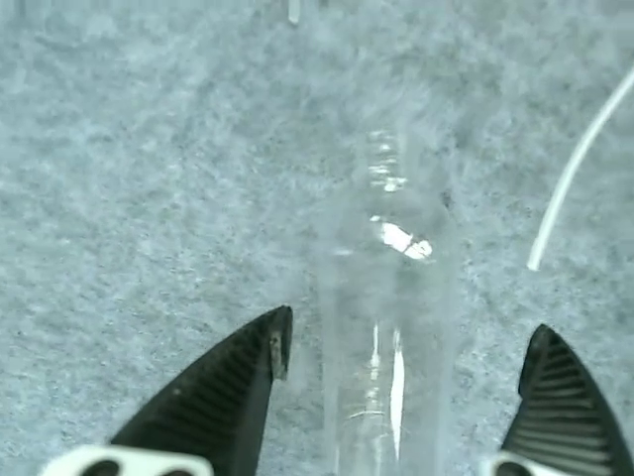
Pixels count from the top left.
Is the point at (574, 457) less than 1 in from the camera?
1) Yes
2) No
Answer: 2
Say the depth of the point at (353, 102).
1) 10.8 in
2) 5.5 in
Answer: 2
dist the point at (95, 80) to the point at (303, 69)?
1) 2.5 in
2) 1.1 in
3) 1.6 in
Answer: 1
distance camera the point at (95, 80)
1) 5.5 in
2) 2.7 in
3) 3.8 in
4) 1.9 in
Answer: 1
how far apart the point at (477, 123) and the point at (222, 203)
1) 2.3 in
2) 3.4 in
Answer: 2
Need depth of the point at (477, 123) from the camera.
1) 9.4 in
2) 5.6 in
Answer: 2
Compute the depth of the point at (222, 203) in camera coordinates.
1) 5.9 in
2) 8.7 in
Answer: 1
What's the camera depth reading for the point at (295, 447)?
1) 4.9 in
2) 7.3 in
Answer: 2
